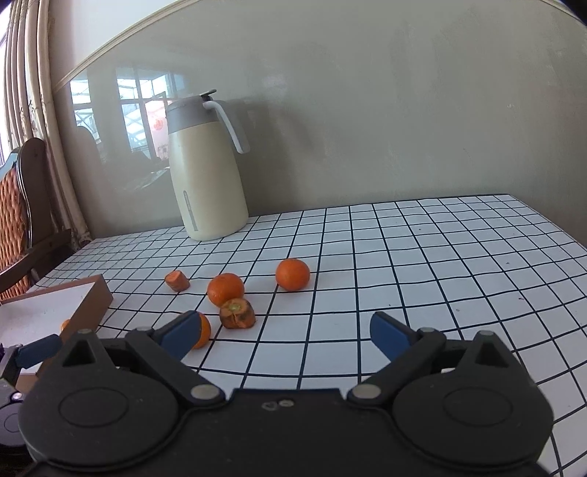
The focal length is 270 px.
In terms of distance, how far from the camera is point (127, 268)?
463 mm

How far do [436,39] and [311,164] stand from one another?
1.313 feet

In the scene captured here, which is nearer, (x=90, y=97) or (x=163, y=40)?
(x=163, y=40)

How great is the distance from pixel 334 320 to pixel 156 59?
0.68 metres

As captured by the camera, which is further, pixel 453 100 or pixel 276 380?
pixel 453 100

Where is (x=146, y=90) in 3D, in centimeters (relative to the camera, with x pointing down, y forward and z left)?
(-39.1, 52.5, 34.7)

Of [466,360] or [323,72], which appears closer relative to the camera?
[466,360]

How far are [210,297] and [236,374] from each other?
4.13 inches

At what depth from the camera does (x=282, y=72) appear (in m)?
0.47

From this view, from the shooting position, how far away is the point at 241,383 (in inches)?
8.12

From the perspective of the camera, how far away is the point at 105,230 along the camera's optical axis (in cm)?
73.3

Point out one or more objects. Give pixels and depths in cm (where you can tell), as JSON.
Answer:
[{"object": "checked tablecloth", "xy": [422, 264], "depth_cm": 30.7}, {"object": "mandarin", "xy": [203, 330]}]

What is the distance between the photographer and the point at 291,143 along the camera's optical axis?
53.5 centimetres

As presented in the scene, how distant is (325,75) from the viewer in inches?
18.07

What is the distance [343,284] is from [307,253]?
0.10 metres

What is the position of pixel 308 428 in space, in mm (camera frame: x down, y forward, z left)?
(36, 46, -4)

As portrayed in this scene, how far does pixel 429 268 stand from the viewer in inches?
11.76

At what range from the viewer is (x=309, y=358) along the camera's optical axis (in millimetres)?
220
